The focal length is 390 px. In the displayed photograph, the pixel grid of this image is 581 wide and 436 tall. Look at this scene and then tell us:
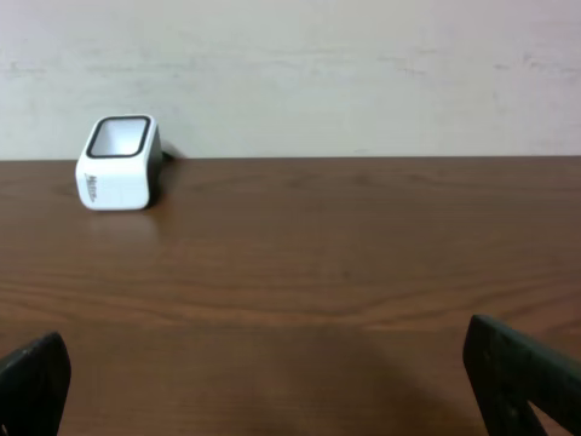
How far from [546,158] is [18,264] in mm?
715

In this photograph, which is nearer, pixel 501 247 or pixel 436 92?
pixel 501 247

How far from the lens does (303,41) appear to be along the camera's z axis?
1.745ft

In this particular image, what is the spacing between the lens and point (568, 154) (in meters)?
0.621

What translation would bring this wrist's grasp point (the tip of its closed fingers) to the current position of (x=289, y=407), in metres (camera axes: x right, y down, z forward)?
(0.008, 0.092, 0.167)

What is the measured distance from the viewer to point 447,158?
0.616m

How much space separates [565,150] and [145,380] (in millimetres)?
654

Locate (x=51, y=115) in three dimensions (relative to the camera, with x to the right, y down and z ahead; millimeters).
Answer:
(-375, -161, 582)

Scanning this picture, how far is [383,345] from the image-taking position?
1.010ft

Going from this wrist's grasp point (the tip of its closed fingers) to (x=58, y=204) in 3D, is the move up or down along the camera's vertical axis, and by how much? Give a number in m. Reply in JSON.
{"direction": "up", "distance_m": 0.053}

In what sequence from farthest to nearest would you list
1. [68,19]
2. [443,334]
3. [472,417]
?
[68,19] → [443,334] → [472,417]

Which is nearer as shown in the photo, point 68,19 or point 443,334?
point 443,334

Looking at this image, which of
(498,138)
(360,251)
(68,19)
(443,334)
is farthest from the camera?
(498,138)

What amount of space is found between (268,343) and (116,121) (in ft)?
1.211

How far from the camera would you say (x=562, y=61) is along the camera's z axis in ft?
1.801

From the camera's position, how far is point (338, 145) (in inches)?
24.01

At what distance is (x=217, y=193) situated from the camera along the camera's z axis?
0.520 meters

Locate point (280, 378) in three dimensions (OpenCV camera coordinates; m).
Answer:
(-0.008, 0.115, 0.281)

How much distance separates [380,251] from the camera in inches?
16.26

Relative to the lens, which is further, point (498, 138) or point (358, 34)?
point (498, 138)

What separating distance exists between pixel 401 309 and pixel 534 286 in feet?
0.421

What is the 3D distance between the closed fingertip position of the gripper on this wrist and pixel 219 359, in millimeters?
217

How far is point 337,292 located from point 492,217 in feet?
0.758

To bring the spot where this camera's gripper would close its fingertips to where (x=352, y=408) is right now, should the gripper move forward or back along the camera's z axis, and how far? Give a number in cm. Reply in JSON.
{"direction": "forward", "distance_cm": 16.8}

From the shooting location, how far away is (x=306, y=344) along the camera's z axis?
307mm

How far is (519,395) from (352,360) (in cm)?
22.5

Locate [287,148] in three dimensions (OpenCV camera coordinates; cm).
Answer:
(-0.6, -10.8, 61.2)
